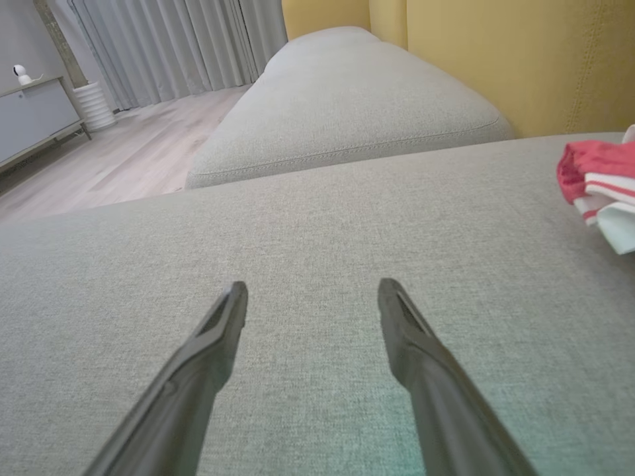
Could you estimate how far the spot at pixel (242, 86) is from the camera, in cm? The spot at pixel (242, 86) sits about 329.2 centimeters away.
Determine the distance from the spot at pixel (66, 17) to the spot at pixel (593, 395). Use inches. It comes to 165.0 inches.
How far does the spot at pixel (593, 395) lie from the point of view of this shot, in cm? About 12.1 centimeters from the camera.
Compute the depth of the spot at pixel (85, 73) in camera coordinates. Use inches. I'd say 118.6 inches.
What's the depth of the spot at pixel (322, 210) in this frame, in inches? Maybe 10.4 inches.
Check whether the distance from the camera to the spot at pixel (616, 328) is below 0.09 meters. no
